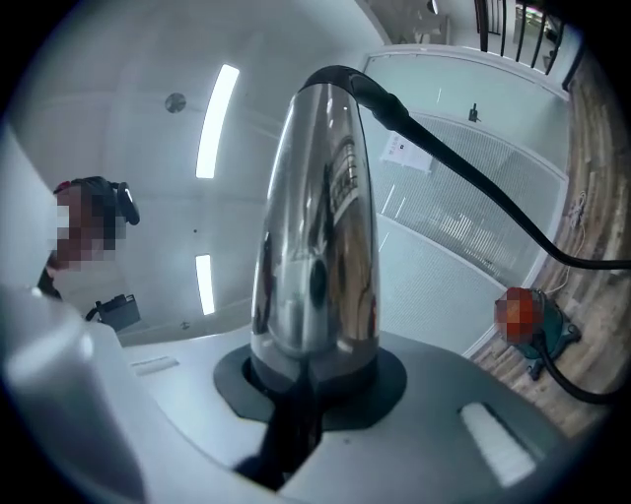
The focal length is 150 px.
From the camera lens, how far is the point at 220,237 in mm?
2467

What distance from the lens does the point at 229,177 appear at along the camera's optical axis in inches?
81.23

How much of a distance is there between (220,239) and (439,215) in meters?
3.15

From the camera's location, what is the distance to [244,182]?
2250 mm

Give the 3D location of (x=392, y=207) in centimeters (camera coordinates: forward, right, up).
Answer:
(126.7, 69.8, 36.5)

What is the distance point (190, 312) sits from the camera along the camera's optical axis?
8.824ft

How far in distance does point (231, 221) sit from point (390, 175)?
255.1 cm

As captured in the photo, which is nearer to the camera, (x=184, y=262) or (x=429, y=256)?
(x=429, y=256)

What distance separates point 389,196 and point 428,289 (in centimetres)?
91.6

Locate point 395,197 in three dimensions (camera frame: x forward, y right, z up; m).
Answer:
(1.237, 0.720, 0.452)

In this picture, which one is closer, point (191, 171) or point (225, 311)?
point (191, 171)

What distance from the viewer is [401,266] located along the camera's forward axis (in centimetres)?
125.9

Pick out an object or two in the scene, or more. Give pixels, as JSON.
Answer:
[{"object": "tube", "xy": [318, 265]}]

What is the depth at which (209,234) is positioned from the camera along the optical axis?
2316 mm

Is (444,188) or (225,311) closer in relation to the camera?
(444,188)

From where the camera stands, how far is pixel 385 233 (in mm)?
1342

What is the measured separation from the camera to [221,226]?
2.39 meters

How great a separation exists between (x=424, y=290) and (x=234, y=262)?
3.19 metres
